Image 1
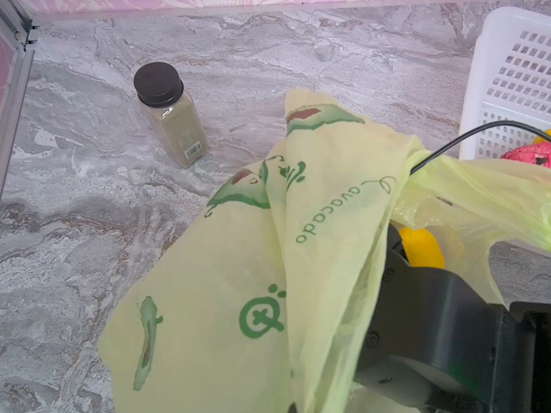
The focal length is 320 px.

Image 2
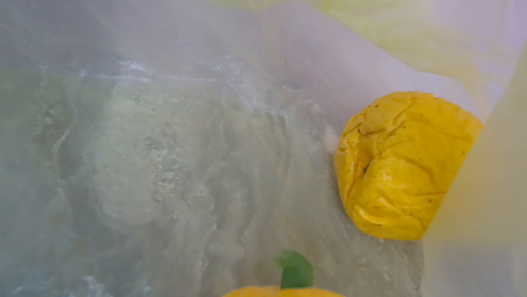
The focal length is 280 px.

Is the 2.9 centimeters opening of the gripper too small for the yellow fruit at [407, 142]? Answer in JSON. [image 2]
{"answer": true}
